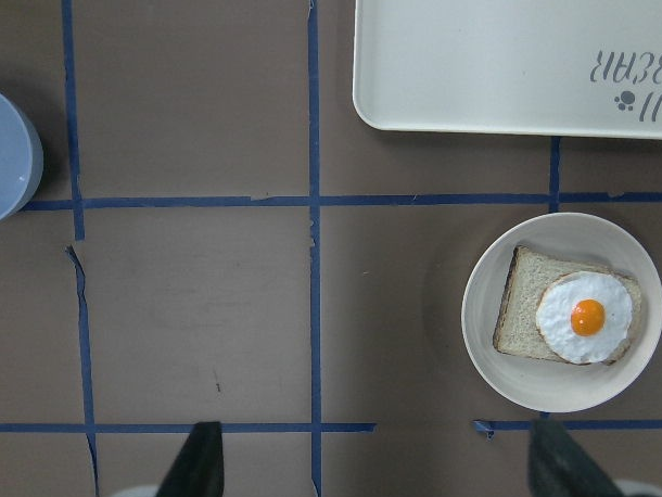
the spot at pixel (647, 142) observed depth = 50.1 cm
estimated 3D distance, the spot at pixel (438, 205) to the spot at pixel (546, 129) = 12.8 cm
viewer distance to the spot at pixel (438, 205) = 50.9 cm
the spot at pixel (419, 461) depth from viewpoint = 53.6 cm
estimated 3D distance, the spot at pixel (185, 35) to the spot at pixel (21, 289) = 31.1 cm
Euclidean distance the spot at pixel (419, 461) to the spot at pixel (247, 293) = 25.7 cm
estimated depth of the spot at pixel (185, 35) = 49.6 cm
